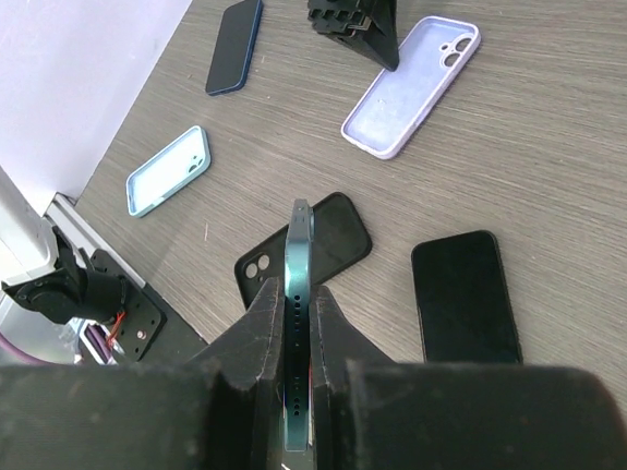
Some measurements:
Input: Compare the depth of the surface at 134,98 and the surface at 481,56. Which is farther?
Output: The surface at 134,98 is more distant.
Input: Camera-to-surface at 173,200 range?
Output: Close to 57.7 cm.
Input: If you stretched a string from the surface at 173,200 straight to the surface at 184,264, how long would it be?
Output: Just about 10.2 cm.
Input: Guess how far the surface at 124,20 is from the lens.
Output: The depth is 70.8 cm.
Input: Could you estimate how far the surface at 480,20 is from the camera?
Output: Looks like 41.6 cm.
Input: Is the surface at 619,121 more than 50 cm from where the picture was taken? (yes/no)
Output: No.
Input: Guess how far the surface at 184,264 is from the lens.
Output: It's 52.8 cm away.
